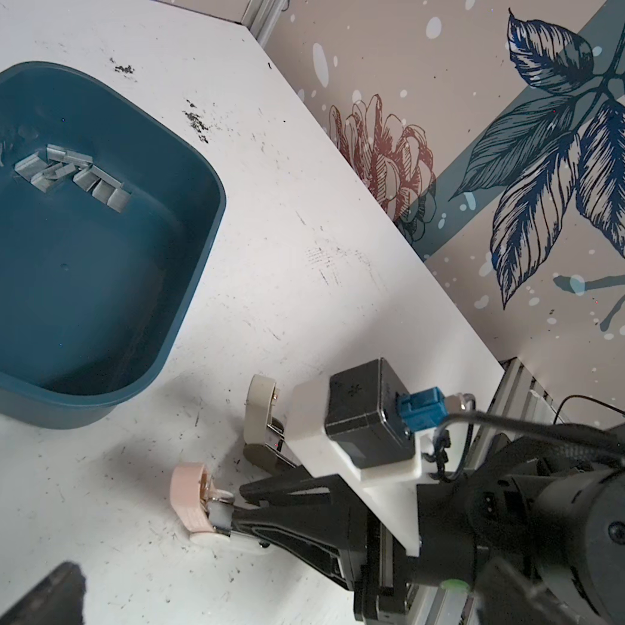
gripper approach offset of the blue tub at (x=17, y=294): 19.5 cm
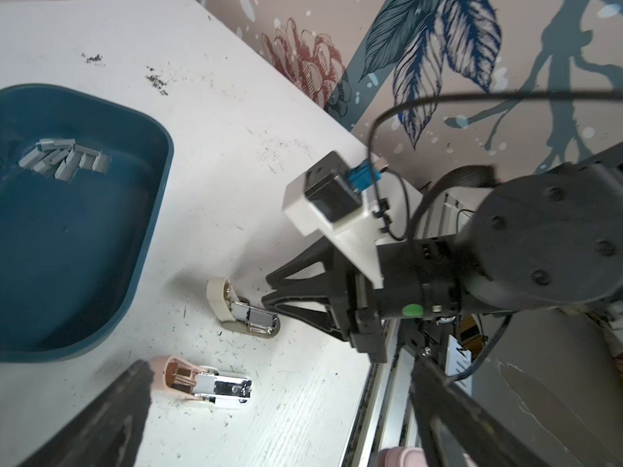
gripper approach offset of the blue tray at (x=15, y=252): 15.4 cm
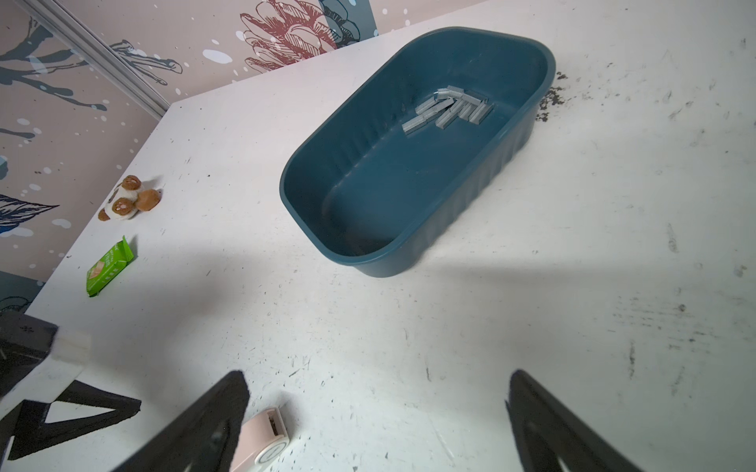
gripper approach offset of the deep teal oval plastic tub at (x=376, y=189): 22.4 cm
